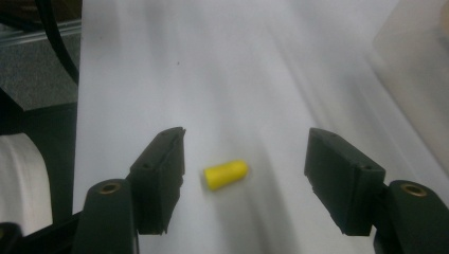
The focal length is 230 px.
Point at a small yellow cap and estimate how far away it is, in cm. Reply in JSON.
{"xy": [226, 175], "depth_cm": 13.0}
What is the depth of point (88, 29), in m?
0.189
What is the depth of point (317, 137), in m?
0.089
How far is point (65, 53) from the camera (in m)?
0.247
